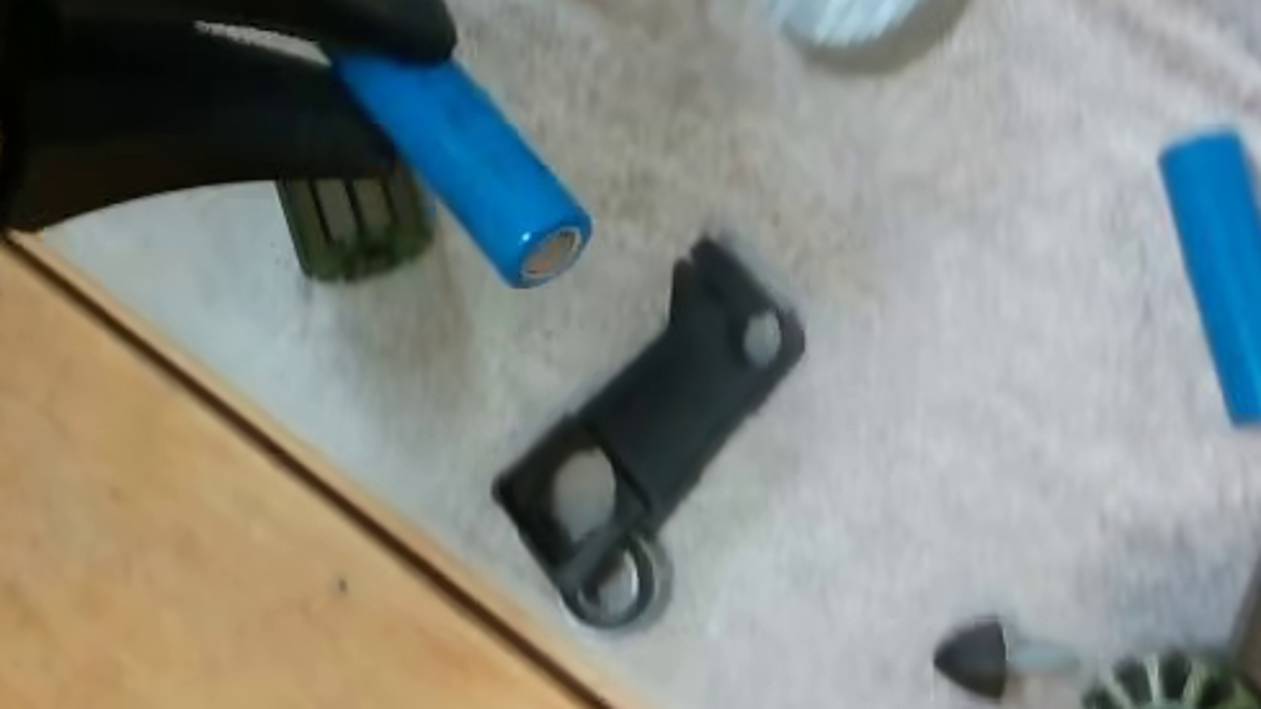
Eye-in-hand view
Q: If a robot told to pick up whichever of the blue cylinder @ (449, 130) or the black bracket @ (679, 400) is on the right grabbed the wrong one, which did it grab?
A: The blue cylinder.
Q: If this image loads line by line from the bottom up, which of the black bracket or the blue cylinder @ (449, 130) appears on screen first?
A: The black bracket.
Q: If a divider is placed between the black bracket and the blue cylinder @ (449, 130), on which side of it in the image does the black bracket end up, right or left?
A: Right.
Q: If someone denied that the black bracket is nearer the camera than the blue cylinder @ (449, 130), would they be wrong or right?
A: Right.
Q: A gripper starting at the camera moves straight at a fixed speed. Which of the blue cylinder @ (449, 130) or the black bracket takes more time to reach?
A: The black bracket.
